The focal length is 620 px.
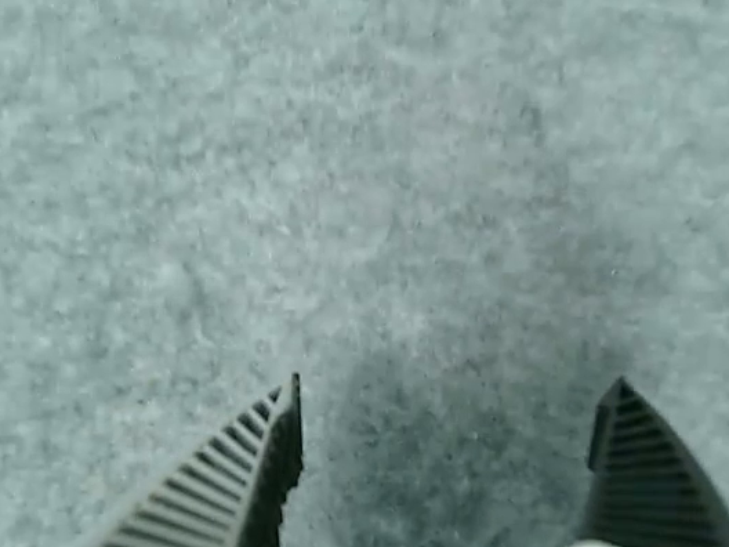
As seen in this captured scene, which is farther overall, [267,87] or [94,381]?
[267,87]

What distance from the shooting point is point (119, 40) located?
0.209m

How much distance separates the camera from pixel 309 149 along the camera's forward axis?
0.189 metres

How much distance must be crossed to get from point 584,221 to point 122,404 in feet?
0.443

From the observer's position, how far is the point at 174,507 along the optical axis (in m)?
0.087

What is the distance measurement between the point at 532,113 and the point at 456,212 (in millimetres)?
42

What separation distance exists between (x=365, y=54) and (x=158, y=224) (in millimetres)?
85

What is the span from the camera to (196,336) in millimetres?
168

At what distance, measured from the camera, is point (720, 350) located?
161mm

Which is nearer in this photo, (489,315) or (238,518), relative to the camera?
(238,518)

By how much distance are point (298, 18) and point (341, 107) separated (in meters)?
0.039

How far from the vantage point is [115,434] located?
6.23 inches

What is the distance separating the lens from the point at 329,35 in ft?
0.678

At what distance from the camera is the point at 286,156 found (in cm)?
18.9

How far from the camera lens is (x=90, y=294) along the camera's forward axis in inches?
6.83

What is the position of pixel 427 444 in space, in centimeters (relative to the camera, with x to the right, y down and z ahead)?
(1.6, 4.2, 15.4)

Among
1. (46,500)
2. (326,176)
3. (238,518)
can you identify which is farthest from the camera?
(326,176)

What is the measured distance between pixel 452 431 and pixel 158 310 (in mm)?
85

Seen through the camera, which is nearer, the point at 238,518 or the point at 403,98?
the point at 238,518

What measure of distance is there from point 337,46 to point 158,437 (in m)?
0.132

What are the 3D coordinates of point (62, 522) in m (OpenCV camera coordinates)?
(-0.073, 0.060, 0.150)

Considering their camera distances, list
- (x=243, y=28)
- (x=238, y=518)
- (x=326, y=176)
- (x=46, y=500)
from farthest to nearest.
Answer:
(x=243, y=28) > (x=326, y=176) > (x=46, y=500) > (x=238, y=518)

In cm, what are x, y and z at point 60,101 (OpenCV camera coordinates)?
(-9.7, -5.5, 20.0)
